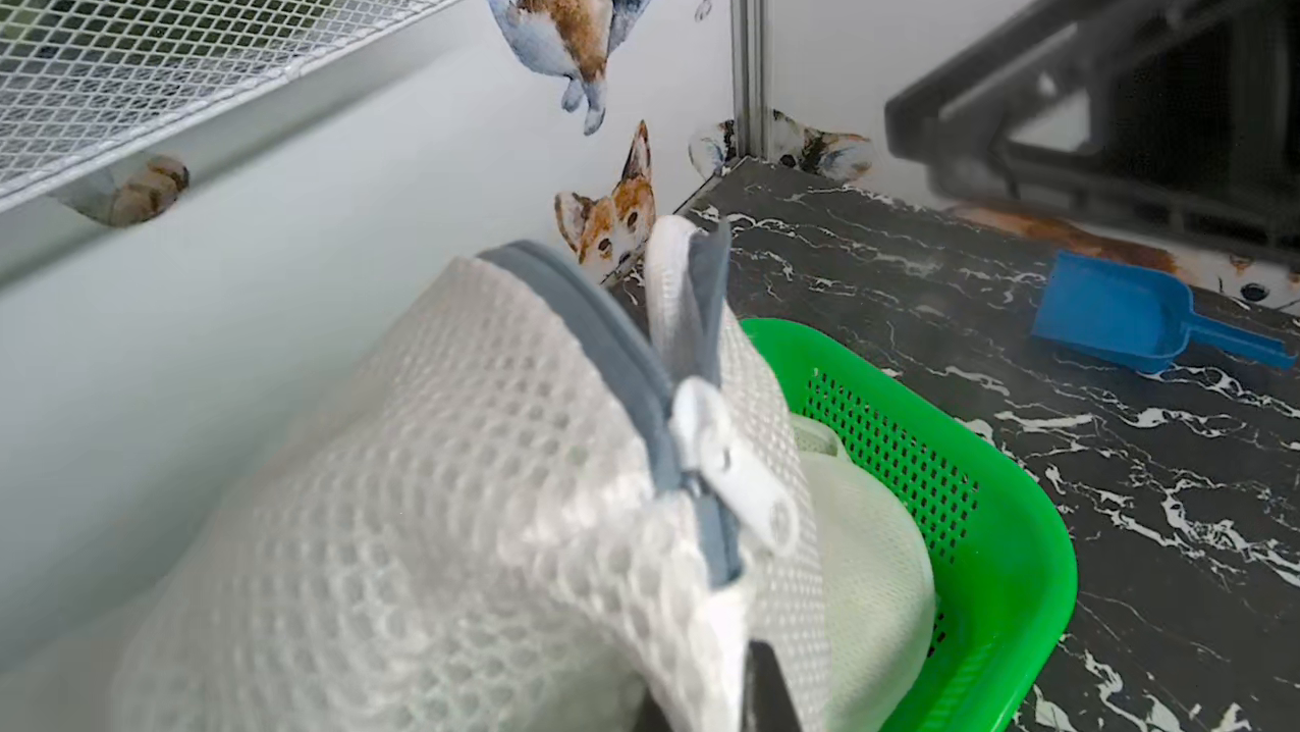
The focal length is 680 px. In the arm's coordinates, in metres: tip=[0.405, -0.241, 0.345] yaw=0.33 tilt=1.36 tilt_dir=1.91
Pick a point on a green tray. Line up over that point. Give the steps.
Green tray: at (1024, 573)
Going straight down, the gripper lands at: (722, 678)
Gap right in the image ≈ 0.153 m
Gap up in the image ≈ 0.157 m
Image right, in the arm's axes = (cos(yaw), sin(yaw)) = (cos(0.33), sin(0.33)) = (0.946, 0.324)
Image up, in the arm's axes = (-sin(yaw), cos(yaw)) = (-0.324, 0.946)
Move = gap right · image right + gap up · image up = 0.153 · (0.946, 0.324) + 0.157 · (-0.324, 0.946) = (0.094, 0.198) m
Goal = tip + move = (0.405, -0.241) + (0.094, 0.198) = (0.499, -0.043) m
Distance to move = √(0.094² + 0.198²) = 0.219 m
Lined up before moving (within 0.02 m)? 0.219 ≥ 0.02, so no
